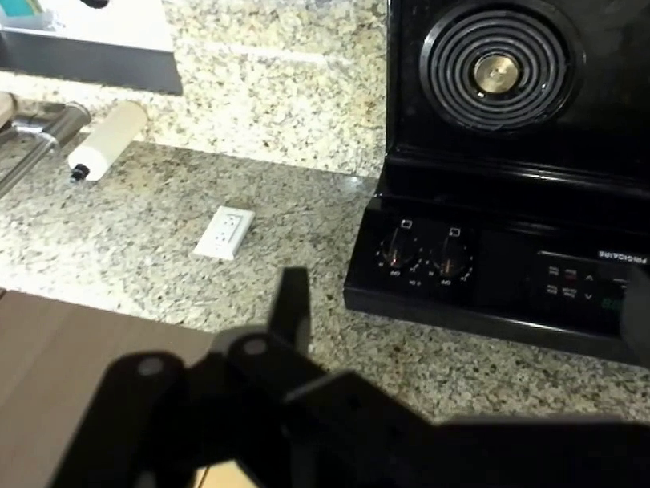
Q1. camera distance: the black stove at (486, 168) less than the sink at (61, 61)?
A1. yes

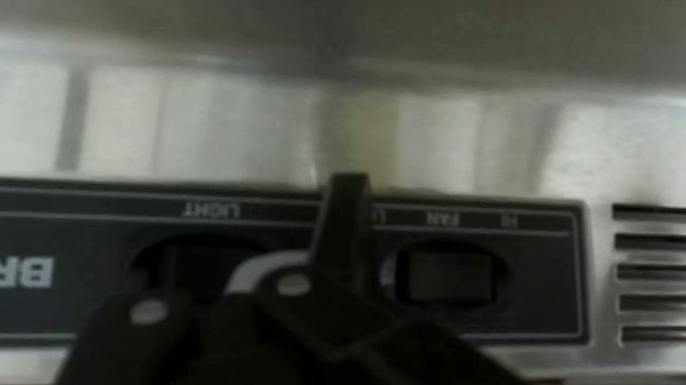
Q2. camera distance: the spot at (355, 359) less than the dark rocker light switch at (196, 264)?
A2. yes

